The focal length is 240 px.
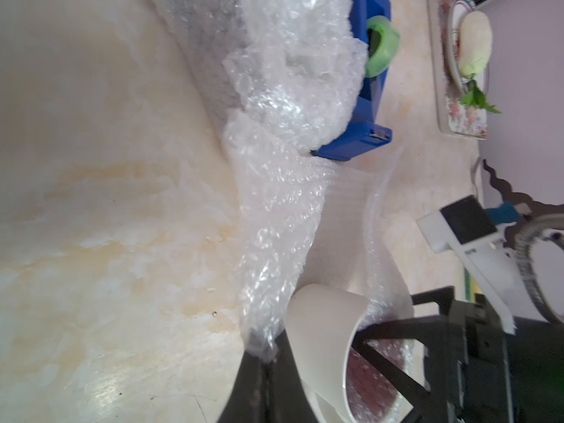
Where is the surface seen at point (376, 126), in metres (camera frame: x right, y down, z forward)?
(0.088, -0.075, 0.229)

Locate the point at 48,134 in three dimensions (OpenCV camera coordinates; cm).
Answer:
(-14.5, -4.5, 13.3)

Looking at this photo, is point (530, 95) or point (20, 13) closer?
point (20, 13)

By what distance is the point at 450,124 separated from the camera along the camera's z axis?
18.80 inches

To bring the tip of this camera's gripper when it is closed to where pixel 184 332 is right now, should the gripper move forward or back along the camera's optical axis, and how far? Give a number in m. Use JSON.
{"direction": "forward", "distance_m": 0.085}

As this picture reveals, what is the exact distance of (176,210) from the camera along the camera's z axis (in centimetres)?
17.9

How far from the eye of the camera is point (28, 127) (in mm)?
128

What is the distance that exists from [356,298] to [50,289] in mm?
218

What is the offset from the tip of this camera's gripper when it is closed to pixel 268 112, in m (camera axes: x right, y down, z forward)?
(0.000, -0.099, 0.034)

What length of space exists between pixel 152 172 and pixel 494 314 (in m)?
0.27

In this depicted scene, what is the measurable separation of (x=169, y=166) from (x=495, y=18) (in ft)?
2.77

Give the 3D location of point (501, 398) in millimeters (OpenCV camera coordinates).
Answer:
(132, 107, 158)

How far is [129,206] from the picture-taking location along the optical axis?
16.0 cm

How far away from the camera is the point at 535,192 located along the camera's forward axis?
23.12 inches

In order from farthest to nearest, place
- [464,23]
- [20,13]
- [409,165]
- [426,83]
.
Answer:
[464,23] > [426,83] > [409,165] > [20,13]

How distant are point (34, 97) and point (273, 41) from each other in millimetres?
147

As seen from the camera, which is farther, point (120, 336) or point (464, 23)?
point (464, 23)

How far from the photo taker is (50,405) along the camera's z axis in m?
0.13

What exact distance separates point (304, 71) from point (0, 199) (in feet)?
0.62

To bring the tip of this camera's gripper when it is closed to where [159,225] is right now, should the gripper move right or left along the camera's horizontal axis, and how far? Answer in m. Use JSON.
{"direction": "left", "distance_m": 0.085}

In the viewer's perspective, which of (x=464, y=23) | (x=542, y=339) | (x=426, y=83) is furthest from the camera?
(x=464, y=23)

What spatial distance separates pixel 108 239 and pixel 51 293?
4.1 centimetres

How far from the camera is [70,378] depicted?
13.9 cm

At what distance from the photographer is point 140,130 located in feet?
0.54

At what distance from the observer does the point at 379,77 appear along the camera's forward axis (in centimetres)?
24.7

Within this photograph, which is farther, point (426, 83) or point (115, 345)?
point (426, 83)

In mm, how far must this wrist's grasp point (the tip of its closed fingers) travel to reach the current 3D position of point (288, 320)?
135
